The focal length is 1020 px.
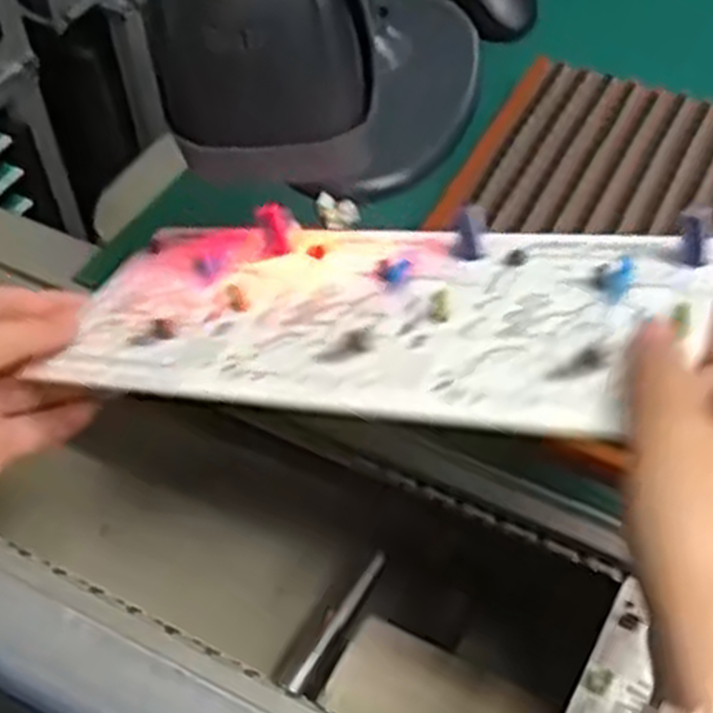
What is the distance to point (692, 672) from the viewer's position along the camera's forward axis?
0.246 metres

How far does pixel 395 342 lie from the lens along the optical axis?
36.6 centimetres

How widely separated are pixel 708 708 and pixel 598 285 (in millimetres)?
167

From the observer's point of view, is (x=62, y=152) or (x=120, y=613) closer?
(x=120, y=613)

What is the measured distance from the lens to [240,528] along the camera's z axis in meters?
0.549

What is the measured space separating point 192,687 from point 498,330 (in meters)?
0.175

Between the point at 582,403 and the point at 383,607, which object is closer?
the point at 582,403

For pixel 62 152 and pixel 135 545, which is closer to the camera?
pixel 135 545

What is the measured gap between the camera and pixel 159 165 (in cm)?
55.7

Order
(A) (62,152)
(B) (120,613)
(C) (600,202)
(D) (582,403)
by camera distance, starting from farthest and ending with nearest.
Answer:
(A) (62,152) > (C) (600,202) > (B) (120,613) > (D) (582,403)

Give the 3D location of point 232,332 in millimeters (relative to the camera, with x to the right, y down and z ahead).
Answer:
(-48, -9, 397)

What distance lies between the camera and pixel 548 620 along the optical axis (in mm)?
495

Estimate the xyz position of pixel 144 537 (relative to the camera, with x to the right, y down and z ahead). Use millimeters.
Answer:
(-117, 100, 562)

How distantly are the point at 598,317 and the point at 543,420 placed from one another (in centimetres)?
5.4

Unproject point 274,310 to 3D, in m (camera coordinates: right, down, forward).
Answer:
(-0.032, -0.018, 0.404)

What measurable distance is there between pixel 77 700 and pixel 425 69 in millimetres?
397

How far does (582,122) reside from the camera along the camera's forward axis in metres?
0.547

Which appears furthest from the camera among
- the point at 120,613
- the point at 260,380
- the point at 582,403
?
the point at 120,613

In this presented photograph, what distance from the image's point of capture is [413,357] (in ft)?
1.168

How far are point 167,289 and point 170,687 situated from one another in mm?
162

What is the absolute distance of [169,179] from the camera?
22.02 inches

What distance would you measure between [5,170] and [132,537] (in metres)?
0.342

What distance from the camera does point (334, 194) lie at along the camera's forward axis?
1.789 ft
